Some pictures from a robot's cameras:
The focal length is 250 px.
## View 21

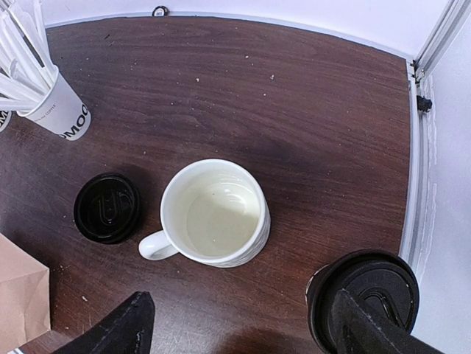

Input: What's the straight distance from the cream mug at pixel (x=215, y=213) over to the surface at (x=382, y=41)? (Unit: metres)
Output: 0.420
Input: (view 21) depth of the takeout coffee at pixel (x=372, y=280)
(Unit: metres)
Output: 0.142
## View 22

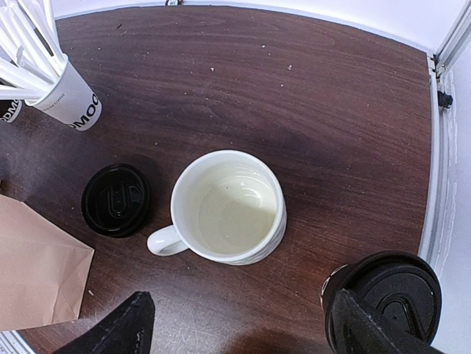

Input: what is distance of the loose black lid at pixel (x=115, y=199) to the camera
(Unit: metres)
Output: 0.278
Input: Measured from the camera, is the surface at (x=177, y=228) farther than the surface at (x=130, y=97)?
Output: No.
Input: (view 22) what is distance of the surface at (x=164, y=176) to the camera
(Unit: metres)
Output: 0.302
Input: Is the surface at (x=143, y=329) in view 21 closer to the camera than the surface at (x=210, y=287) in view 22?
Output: Yes.
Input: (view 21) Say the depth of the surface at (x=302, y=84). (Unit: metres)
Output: 0.338
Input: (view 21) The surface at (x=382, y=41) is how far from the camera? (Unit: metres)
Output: 0.363
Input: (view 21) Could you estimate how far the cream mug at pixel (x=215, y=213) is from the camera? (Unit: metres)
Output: 0.283
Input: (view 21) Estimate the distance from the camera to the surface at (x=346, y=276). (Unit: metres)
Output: 0.147
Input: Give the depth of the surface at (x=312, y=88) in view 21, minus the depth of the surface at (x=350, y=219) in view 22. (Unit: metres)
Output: 0.080
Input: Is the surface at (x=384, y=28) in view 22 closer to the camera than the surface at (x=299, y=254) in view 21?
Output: No.
